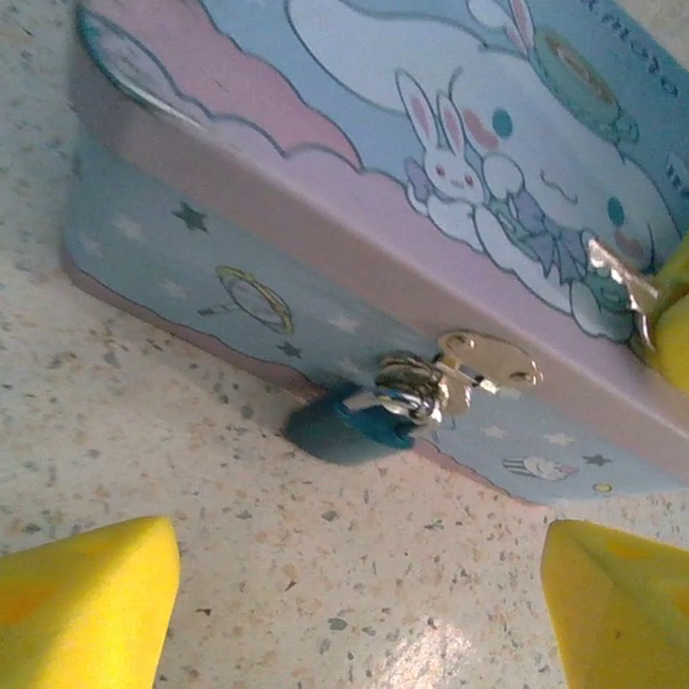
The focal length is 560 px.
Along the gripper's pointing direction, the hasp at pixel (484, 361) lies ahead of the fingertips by 2.6 cm.
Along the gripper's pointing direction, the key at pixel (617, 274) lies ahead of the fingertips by 3.9 cm.
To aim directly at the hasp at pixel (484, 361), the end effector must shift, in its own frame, up.
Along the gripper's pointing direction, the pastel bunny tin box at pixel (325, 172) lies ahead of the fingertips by 2.2 cm.
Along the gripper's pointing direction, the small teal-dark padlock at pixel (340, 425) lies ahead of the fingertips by 4.3 cm.
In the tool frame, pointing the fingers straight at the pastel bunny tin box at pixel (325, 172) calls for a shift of 0.6 cm left and 5.7 cm up.
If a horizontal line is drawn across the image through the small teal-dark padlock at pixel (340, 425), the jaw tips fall below it.
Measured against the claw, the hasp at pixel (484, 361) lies right.
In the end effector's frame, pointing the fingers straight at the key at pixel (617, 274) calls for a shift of 5.1 cm right and 3.4 cm up.
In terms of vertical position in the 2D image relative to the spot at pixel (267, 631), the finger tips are further up.
